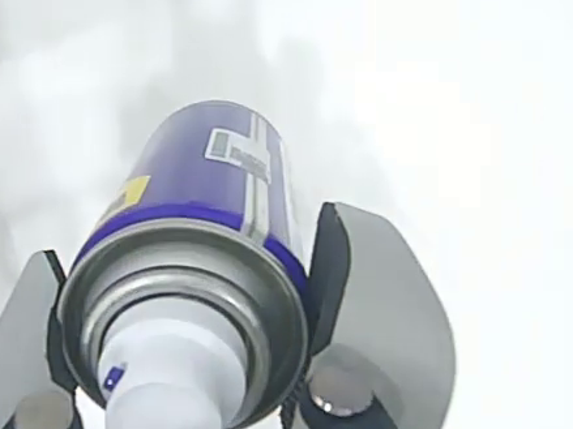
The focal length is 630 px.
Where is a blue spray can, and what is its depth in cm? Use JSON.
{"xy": [185, 287], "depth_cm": 9.9}
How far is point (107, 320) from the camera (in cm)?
10.0
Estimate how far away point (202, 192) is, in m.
0.115
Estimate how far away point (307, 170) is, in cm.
26.3
